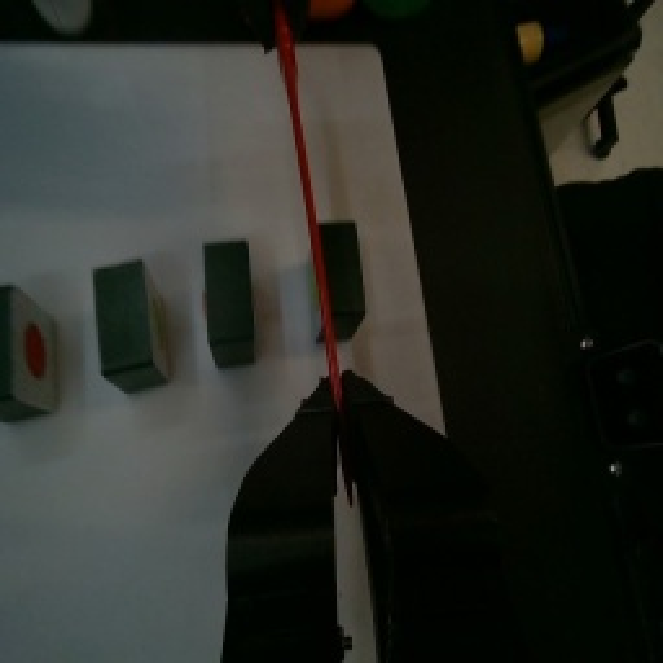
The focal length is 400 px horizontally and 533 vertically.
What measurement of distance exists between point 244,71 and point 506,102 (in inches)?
6.15

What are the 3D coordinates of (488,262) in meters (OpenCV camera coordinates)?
(0.086, -0.031, 0.219)

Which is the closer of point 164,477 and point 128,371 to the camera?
point 128,371

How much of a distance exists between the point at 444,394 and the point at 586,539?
90mm

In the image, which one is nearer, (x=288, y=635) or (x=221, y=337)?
(x=288, y=635)

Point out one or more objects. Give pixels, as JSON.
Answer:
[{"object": "blade", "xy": [306, 182]}]

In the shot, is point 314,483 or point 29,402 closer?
point 314,483

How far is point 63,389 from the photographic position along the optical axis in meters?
0.177

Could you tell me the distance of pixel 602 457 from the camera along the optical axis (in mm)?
207

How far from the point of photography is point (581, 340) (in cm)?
21.6

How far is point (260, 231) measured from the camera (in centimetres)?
20.4

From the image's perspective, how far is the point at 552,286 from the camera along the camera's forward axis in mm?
221

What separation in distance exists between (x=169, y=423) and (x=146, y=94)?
131 millimetres

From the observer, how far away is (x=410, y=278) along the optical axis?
0.211m

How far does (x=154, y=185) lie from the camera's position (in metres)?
0.200

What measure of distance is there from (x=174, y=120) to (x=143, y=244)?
0.179ft

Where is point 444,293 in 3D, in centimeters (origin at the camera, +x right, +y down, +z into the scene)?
(6.0, -1.8, 21.2)

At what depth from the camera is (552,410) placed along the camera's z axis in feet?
0.683
